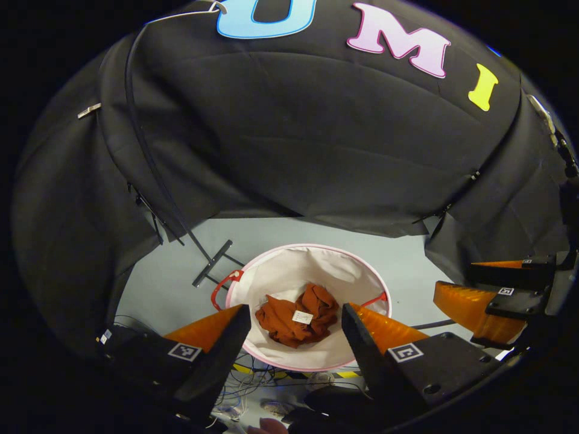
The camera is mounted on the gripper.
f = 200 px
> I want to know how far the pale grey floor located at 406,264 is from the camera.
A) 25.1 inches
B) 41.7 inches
B)
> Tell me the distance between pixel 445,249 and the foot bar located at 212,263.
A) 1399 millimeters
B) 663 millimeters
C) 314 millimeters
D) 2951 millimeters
A)
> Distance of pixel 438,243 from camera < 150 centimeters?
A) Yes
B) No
A)
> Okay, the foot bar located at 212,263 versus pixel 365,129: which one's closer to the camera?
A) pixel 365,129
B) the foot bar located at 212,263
A)
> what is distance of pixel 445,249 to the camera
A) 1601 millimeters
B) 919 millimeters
B)
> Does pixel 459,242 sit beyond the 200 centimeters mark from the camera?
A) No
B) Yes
A)
